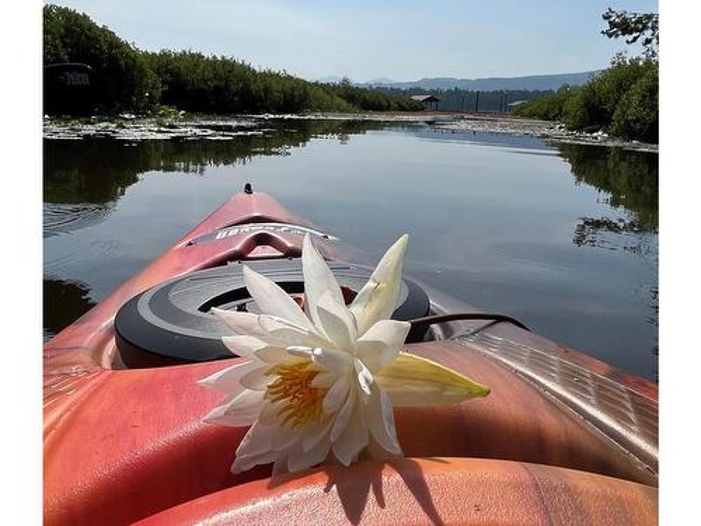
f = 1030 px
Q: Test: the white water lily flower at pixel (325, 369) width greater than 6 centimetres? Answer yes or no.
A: Yes
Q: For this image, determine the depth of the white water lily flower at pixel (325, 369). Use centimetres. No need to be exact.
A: Roughly 50 centimetres from the viewpoint.
